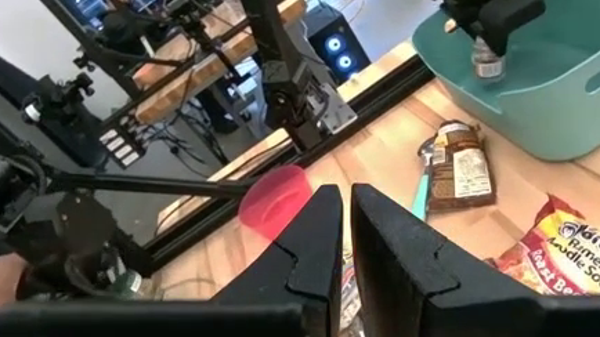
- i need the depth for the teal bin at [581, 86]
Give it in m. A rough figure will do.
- 0.42 m.
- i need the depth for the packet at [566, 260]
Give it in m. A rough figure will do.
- 0.35 m.
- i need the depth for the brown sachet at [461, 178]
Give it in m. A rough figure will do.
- 0.52 m.
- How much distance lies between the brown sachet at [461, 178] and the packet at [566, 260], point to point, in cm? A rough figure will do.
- 18 cm.
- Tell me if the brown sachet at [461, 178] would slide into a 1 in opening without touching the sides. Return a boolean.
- False
